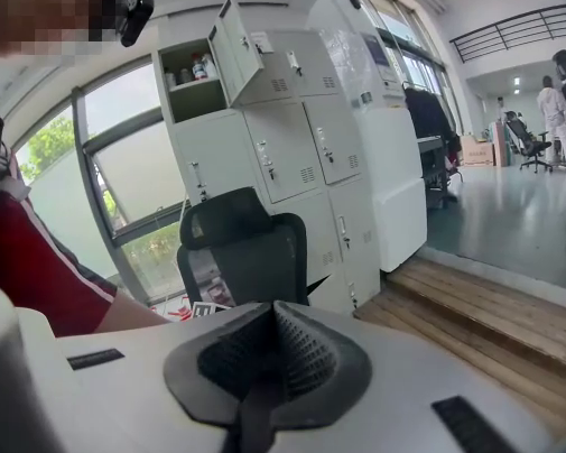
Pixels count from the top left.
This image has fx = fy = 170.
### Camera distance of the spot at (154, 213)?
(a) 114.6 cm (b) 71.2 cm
(a) 114.6 cm

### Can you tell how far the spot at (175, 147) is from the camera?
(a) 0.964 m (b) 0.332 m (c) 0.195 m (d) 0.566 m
(d) 0.566 m

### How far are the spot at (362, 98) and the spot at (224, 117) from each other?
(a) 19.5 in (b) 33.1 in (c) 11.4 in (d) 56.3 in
(b) 33.1 in

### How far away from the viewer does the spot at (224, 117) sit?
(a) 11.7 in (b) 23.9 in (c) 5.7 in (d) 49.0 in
(b) 23.9 in

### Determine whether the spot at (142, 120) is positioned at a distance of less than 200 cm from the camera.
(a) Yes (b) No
(a) Yes

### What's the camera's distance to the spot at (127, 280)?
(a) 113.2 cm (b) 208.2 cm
(a) 113.2 cm

